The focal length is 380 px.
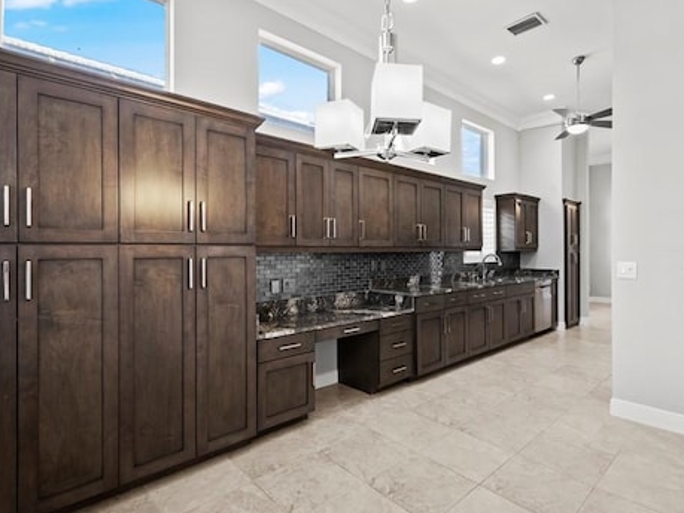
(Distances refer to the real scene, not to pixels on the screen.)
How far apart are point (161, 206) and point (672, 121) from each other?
12.0ft

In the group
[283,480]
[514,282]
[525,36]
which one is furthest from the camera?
[514,282]

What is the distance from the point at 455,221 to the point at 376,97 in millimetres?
3291

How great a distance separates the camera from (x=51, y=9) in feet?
8.73

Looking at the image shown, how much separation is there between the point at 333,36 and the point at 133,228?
294 cm

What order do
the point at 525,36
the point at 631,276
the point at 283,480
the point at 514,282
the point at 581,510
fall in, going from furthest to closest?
the point at 514,282
the point at 525,36
the point at 631,276
the point at 283,480
the point at 581,510

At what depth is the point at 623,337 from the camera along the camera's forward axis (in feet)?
9.73

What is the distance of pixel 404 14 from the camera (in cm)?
383

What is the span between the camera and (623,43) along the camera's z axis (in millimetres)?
2953

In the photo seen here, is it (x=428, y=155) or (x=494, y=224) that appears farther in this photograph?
(x=494, y=224)

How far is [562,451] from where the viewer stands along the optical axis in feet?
8.25

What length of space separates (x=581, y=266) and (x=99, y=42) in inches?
307

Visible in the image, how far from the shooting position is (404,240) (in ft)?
14.3

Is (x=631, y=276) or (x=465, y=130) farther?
(x=465, y=130)

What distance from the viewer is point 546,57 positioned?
15.2 feet

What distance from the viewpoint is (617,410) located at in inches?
117

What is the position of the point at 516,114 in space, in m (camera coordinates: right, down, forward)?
(3.11, -2.52, 6.54)

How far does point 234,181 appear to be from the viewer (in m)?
2.67

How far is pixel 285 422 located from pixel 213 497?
0.85 m

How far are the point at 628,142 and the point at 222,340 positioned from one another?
3.46 meters

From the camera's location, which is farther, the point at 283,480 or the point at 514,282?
the point at 514,282

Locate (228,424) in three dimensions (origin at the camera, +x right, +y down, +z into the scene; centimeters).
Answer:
(-75, 113, 265)

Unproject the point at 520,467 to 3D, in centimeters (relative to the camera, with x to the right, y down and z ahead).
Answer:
(114, 134, 234)
